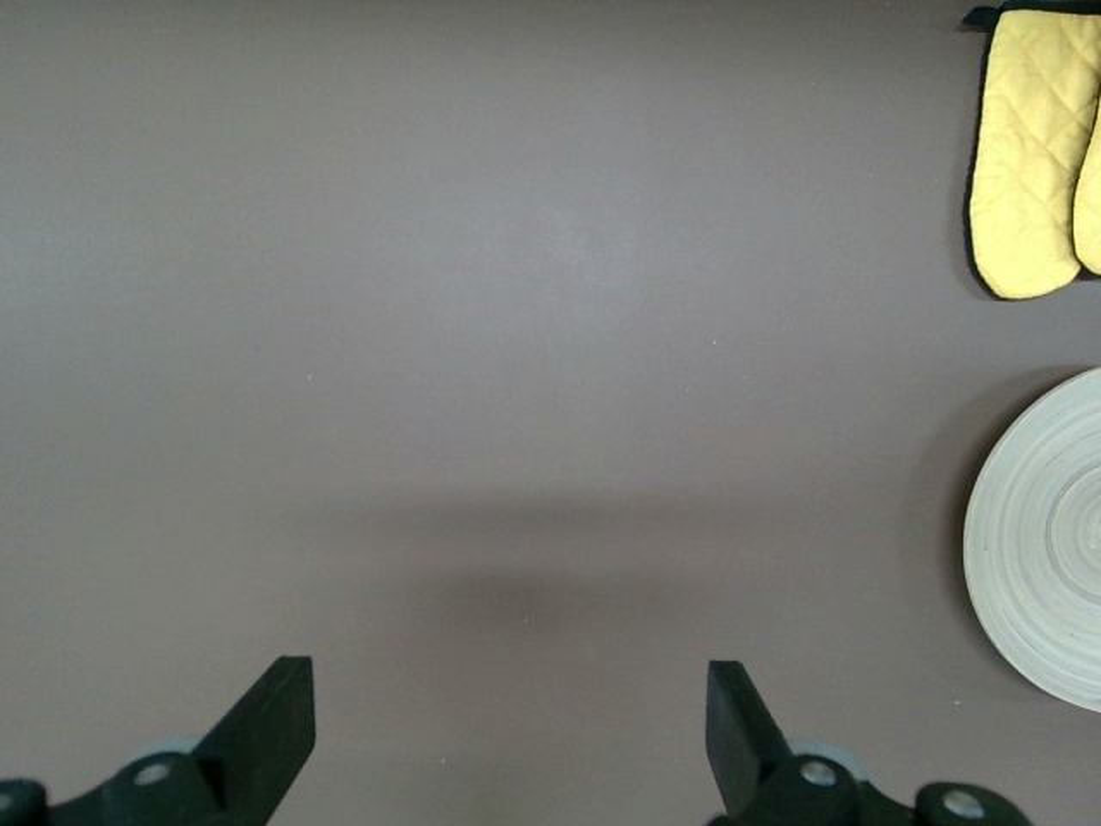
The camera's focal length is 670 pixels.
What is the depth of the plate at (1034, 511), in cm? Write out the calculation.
Real size ≈ 23.5 cm
Edges: (1032, 405), (1032, 682)
Size in the image = 682 − 405 = 277 px
Distance = focal length × real size ÷ size in the image = 670 × 23.5 ÷ 277 = 56.8 cm
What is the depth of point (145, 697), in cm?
58.6
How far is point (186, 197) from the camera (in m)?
0.55
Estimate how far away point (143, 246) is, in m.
0.55
